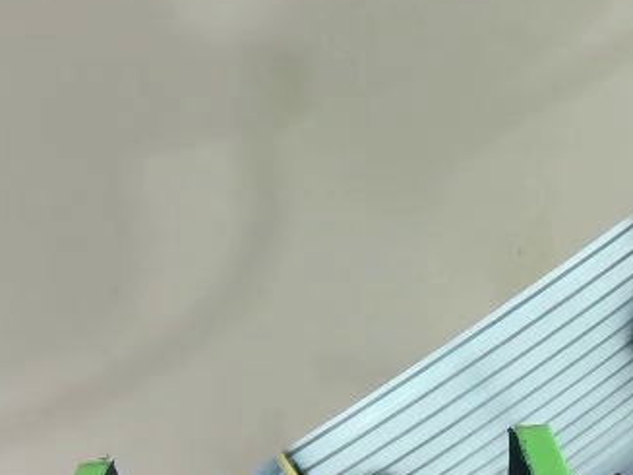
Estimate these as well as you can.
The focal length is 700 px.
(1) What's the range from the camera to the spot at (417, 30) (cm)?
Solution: 32.2 cm
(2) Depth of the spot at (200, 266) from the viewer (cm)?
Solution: 33.8 cm
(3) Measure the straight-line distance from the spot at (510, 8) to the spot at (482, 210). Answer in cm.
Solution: 11.2 cm
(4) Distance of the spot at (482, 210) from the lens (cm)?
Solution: 38.4 cm
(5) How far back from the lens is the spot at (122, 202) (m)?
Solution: 0.310 m
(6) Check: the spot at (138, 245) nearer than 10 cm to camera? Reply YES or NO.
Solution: NO
